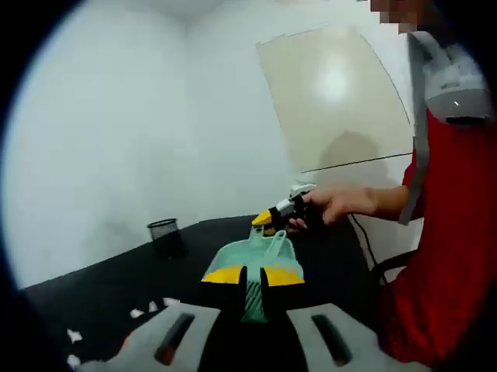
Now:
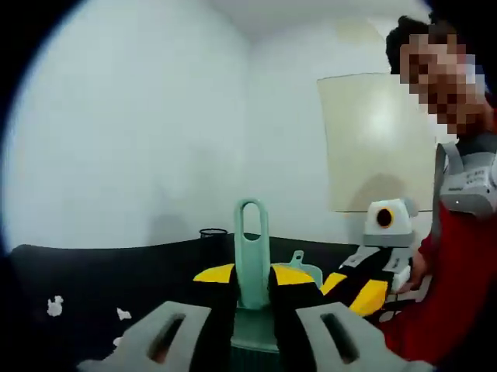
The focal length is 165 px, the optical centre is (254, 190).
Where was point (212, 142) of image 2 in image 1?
[154, 131]
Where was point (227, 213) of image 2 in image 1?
[185, 203]
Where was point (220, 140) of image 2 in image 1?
[162, 128]
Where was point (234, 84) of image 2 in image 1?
[171, 69]
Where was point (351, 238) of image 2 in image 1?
hidden
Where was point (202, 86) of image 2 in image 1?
[137, 78]
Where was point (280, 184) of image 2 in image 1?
[234, 158]
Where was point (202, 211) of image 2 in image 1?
[157, 206]
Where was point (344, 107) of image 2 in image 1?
[288, 65]
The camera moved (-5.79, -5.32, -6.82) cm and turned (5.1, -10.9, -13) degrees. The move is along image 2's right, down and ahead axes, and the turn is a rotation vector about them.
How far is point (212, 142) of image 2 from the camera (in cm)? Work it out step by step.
Same point in image 1: (154, 131)
Lens distortion: too large to triangulate
Estimated depth: about 80.4 cm
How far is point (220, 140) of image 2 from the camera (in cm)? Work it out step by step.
Same point in image 1: (162, 128)
Lens distortion: too large to triangulate
Estimated depth: about 84.8 cm
